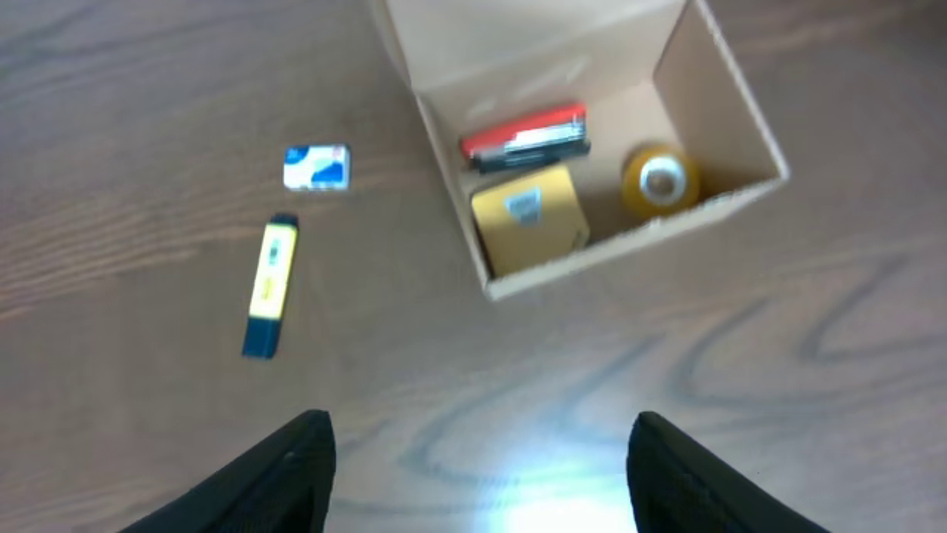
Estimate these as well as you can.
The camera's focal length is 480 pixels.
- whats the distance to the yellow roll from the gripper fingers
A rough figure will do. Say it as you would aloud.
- three hundred twenty-four millimetres
